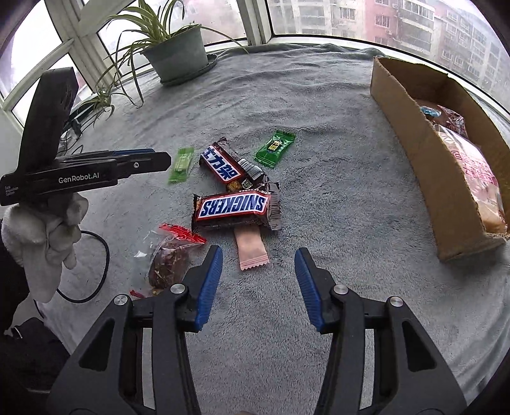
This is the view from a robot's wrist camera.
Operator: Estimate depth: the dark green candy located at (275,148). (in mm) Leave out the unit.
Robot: 194
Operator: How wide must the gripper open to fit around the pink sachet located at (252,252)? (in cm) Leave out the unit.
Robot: 2.1
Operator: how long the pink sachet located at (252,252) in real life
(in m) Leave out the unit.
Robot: 0.035
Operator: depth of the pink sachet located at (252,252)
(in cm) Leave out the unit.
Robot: 14.8
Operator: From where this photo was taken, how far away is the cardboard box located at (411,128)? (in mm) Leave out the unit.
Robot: 139
